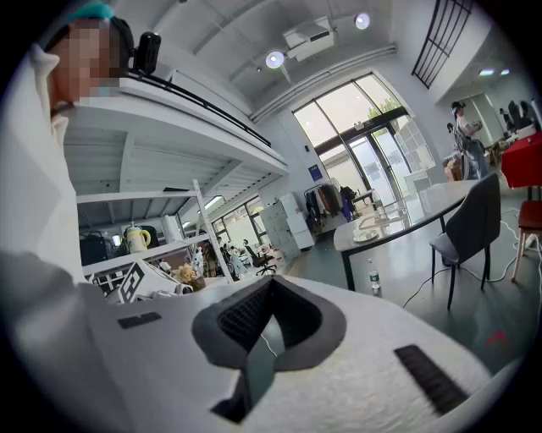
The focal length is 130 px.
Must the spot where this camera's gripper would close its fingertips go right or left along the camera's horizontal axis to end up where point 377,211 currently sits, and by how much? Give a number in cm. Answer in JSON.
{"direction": "right", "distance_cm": 99.3}

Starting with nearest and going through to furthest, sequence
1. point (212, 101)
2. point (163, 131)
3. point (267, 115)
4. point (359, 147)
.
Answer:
1. point (163, 131)
2. point (212, 101)
3. point (359, 147)
4. point (267, 115)

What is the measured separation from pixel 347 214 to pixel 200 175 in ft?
12.175

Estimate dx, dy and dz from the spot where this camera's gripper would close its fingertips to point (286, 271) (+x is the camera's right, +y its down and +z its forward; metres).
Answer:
(0.345, 1.375, 2.735)

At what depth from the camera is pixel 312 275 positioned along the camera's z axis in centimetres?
203.2

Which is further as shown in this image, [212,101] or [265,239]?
[265,239]

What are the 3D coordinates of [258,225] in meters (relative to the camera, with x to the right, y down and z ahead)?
(-0.552, 0.554, 5.103)

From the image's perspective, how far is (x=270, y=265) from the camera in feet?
12.502

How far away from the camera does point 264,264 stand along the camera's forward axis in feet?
11.780

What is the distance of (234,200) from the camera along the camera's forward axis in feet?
16.447

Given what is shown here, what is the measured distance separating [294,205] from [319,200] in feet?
2.402

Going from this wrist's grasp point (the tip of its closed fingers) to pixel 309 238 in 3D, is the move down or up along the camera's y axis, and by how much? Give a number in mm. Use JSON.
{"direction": "down", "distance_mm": 709}

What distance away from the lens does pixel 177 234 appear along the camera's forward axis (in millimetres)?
929

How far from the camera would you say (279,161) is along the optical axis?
3612mm

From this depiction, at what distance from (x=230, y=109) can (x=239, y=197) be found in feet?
10.062

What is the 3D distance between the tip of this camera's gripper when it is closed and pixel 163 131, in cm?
172.0

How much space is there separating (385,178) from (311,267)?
3.432 meters

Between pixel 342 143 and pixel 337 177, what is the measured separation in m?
1.116

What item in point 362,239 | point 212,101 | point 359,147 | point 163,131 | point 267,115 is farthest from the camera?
point 267,115

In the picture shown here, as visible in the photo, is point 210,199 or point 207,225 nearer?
point 207,225

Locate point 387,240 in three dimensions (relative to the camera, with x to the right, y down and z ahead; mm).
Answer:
(626, 158, 547)

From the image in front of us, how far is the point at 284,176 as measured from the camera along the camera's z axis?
4.110m

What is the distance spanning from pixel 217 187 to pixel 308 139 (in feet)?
10.470

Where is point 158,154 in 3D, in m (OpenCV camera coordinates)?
(-1.770, -0.896, 1.497)

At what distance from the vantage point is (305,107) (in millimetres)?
3776

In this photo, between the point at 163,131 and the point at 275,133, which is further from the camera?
the point at 275,133

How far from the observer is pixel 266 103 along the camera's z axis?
369.4 centimetres
